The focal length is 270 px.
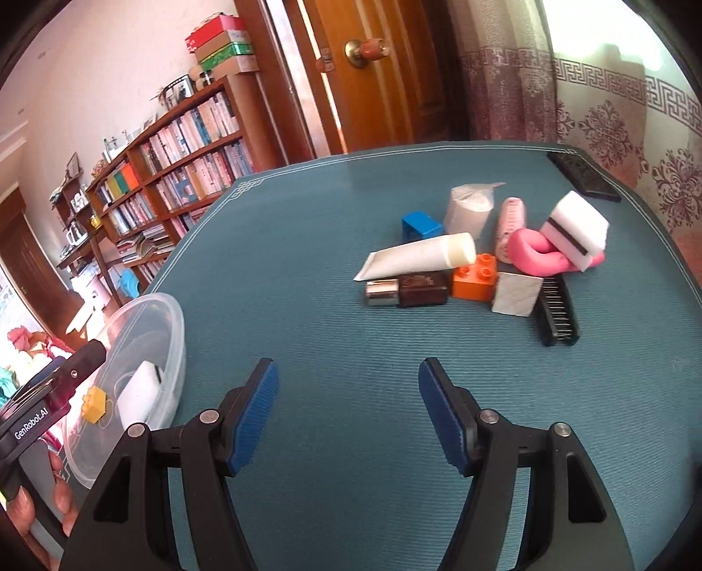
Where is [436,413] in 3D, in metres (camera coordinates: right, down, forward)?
(0.033, 0.044, 0.088)

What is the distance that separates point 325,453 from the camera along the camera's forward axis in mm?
138

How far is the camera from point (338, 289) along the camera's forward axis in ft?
0.753

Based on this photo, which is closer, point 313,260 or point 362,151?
point 313,260

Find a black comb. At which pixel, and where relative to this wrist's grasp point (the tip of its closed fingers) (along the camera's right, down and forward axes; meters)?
(557, 312), offset (0.142, -0.023, 0.011)

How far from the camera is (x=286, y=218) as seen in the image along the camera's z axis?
0.350 metres

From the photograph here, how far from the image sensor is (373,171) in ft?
1.299

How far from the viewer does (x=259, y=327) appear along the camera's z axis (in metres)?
0.222

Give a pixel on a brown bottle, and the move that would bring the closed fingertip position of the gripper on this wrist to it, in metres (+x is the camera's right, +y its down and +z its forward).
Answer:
[413, 290], offset (0.045, -0.038, 0.055)

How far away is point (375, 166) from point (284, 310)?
304 mm

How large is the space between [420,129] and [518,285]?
678 mm

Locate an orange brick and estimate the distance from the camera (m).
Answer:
[476, 279], 0.175 m

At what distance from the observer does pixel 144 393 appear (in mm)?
159

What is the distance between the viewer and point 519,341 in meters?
0.151

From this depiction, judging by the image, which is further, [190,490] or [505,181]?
[505,181]

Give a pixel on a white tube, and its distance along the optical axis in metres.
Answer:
(417, 259), 0.190 metres

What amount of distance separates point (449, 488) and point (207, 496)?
0.120m

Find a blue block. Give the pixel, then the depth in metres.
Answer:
(421,226), 0.209 metres

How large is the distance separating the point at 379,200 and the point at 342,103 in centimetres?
29.7

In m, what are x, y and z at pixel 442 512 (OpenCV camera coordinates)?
(0.049, 0.113, 0.097)

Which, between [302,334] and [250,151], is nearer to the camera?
[302,334]

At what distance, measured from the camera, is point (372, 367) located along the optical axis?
6.72 inches
